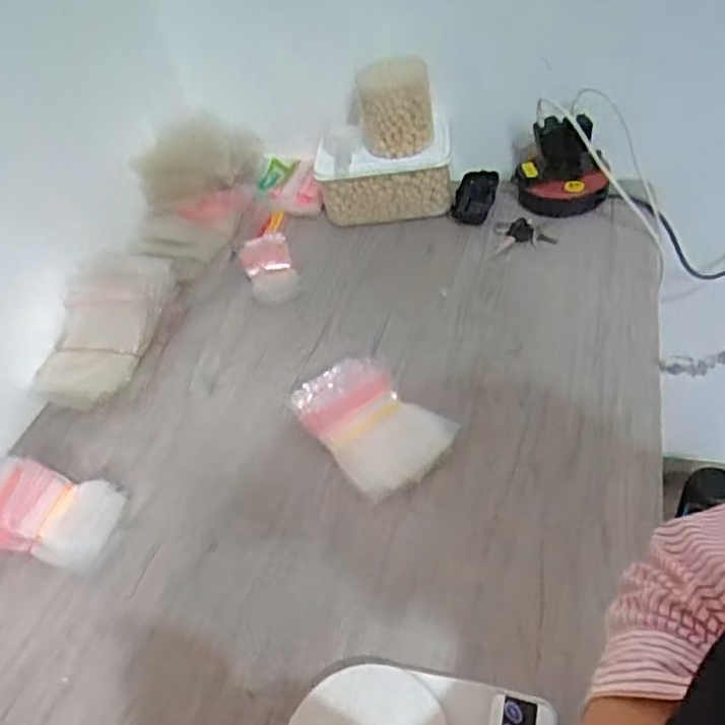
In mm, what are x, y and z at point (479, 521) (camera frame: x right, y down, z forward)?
(106, 143, 602)

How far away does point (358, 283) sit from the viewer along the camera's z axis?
91.5 centimetres

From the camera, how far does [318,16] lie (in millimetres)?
866

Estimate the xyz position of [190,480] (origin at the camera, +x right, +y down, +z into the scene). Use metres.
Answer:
(-0.177, 0.122, 0.689)

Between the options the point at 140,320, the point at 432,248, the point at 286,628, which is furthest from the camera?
the point at 432,248

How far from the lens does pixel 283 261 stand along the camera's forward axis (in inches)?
35.52

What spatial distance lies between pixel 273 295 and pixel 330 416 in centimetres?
27.2

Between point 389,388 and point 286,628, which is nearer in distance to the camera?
point 286,628

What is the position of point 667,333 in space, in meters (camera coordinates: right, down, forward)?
(0.518, -0.049, 1.134)

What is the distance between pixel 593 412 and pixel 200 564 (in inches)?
16.19

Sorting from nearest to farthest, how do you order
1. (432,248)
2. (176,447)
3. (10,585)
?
(10,585) < (176,447) < (432,248)

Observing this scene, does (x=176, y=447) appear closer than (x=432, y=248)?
Yes

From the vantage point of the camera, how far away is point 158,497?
682 mm

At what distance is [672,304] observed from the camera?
3.525 feet

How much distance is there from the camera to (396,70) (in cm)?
81.6

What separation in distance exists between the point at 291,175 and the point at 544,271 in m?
0.43

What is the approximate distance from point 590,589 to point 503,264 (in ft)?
1.41

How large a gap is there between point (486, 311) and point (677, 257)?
1.193 ft

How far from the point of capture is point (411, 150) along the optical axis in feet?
3.03

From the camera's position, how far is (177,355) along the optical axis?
854mm

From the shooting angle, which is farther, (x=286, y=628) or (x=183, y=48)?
(x=183, y=48)

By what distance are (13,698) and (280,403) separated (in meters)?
0.36

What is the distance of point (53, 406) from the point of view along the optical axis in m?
0.78
